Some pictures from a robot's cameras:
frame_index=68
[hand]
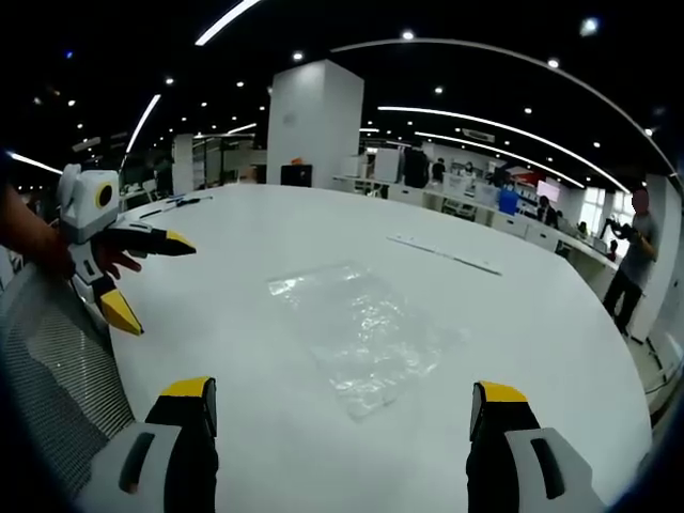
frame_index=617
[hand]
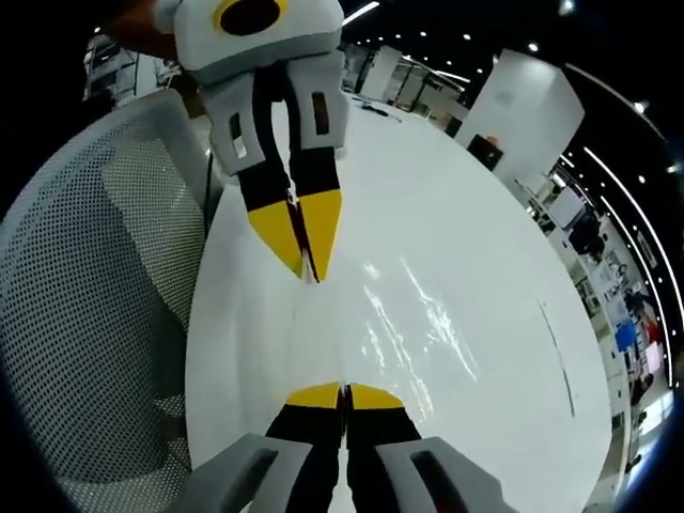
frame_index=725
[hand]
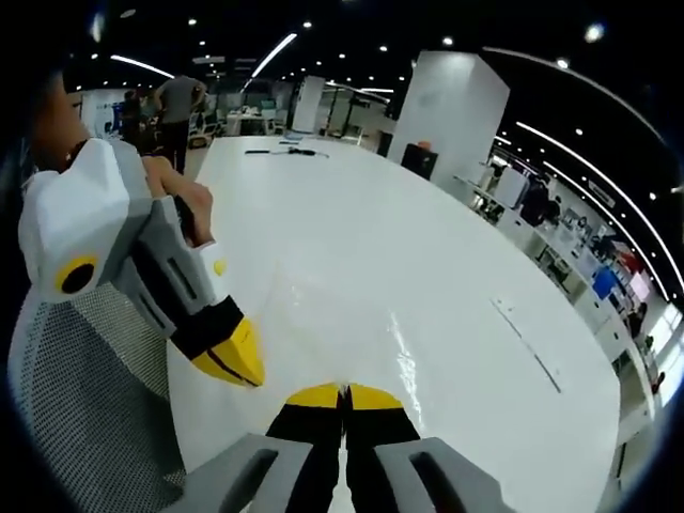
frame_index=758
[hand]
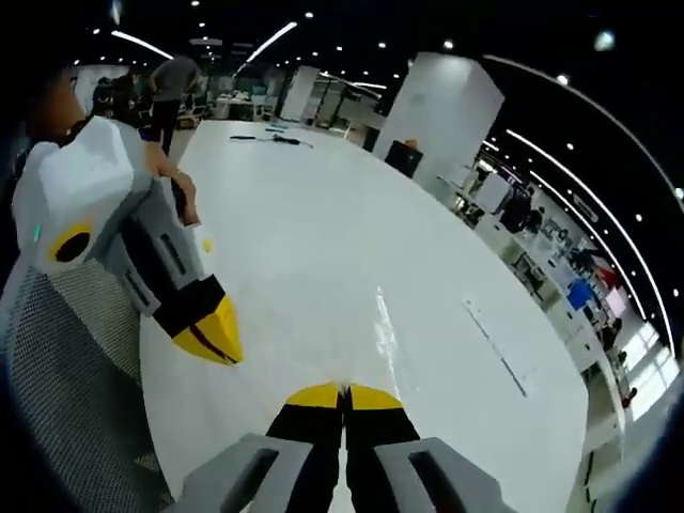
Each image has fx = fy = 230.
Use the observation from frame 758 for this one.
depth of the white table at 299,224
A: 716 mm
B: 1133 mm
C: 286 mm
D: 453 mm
D

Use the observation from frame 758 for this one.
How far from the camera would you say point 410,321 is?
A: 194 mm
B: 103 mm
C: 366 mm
C

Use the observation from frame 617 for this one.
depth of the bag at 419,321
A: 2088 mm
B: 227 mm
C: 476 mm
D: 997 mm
B

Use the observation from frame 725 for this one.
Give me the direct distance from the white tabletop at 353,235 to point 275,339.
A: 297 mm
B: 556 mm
A

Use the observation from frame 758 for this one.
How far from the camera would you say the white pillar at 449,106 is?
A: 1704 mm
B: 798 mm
A

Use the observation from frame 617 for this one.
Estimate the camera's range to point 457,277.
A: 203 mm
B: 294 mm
B

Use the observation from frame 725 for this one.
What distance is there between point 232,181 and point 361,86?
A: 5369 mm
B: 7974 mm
A

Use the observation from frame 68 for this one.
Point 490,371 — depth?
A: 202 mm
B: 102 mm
A

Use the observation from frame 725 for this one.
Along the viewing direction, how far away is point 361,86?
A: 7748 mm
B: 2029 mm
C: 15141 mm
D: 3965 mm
D

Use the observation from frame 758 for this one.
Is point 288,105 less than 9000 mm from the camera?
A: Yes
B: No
A

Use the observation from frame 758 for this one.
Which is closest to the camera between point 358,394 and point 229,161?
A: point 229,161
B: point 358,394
B

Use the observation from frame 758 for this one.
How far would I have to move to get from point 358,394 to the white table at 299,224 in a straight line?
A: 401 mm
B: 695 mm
A

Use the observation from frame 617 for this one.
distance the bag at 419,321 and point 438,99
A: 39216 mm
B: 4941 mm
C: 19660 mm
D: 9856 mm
B

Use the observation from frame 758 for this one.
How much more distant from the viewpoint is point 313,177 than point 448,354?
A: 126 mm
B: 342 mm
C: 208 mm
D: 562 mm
B

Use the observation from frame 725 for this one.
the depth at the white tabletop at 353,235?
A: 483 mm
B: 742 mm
A

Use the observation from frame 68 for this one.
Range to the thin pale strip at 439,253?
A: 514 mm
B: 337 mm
A

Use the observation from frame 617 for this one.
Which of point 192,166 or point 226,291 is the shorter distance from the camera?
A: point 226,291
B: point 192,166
A

